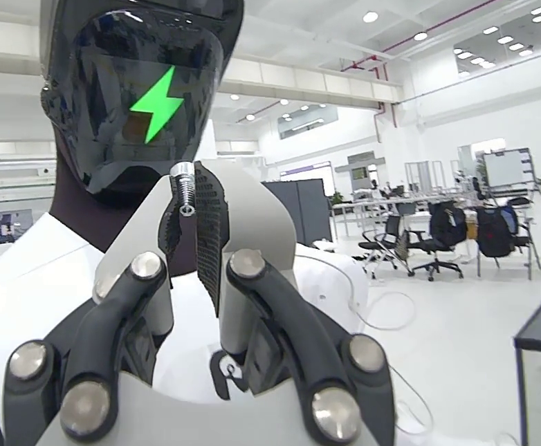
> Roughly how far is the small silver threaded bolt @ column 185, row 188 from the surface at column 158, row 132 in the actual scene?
0.6 feet
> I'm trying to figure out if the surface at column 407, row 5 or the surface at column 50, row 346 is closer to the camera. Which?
the surface at column 50, row 346
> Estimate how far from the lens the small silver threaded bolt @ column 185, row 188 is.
0.4 feet
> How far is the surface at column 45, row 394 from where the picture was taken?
0.2 feet
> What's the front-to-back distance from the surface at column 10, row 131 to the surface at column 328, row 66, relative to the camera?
5.0 feet
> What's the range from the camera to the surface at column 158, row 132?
0.9 feet
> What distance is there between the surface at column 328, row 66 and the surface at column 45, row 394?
25.8 feet
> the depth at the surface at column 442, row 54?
22.9 feet
